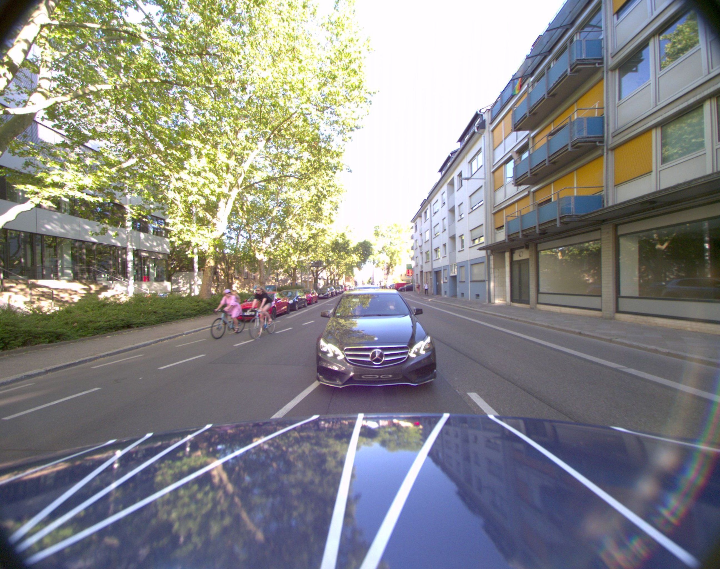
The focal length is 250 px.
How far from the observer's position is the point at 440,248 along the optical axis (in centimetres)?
2892

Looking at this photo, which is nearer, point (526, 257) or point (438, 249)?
point (526, 257)

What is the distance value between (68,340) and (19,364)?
167 centimetres

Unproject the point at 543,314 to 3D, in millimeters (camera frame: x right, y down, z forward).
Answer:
(8599, 1265, 11948)

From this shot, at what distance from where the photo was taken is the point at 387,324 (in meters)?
4.60

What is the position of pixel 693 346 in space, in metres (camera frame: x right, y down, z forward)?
(7.65, 1.37, 5.82)

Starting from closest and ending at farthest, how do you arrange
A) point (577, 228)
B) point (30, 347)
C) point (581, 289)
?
point (30, 347), point (577, 228), point (581, 289)

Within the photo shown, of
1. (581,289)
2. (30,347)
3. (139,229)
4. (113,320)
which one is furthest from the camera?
(139,229)

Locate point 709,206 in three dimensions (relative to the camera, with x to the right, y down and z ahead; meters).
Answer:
(8.76, -2.05, 6.37)

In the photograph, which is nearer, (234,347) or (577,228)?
(234,347)

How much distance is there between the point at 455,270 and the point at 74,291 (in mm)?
27392

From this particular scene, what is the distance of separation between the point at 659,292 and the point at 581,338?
10.2m

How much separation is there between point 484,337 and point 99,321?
12.8m

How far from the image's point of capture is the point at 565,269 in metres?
12.8

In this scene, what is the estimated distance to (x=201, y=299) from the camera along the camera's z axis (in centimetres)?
1462

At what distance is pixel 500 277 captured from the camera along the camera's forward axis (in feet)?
55.3

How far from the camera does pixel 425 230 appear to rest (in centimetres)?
3592

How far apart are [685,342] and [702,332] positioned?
3.04 ft

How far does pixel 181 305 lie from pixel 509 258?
60.0 ft

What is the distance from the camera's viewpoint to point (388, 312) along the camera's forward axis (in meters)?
5.63

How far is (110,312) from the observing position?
912 centimetres

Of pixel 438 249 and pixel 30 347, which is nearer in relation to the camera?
pixel 30 347

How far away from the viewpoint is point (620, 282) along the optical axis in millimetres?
8744
